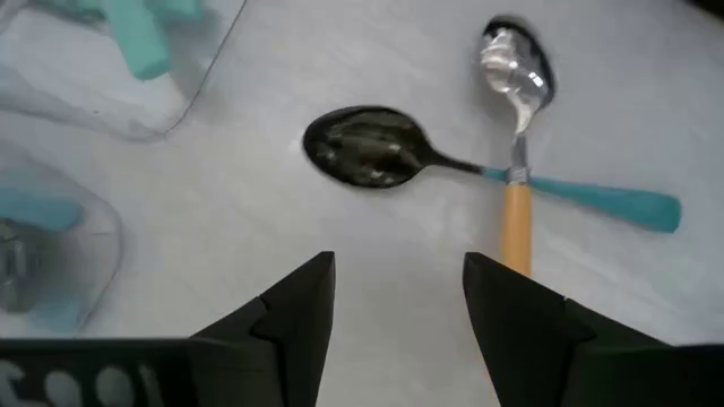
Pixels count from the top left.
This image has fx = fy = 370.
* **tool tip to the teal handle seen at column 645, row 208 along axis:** 9 centimetres
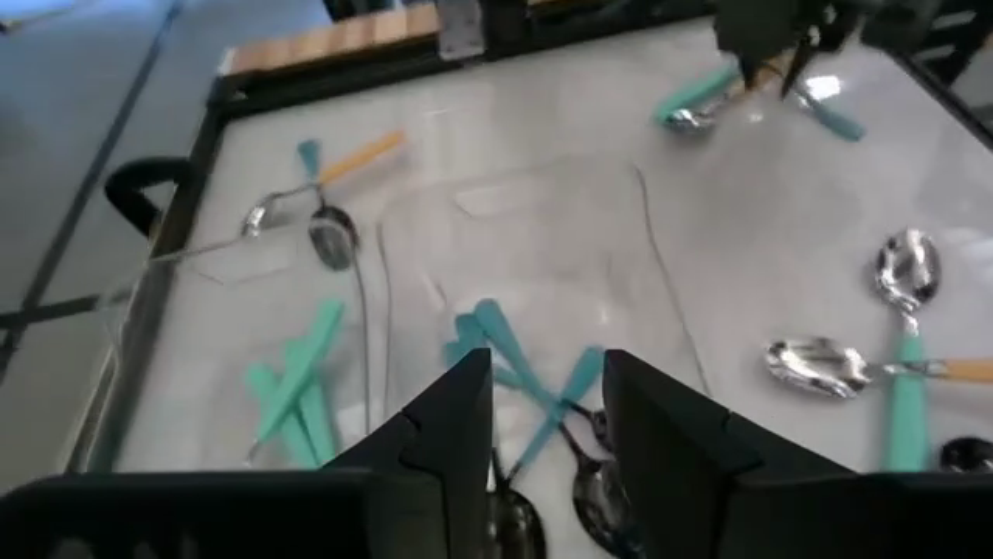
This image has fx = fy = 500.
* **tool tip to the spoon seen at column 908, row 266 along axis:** 22 centimetres
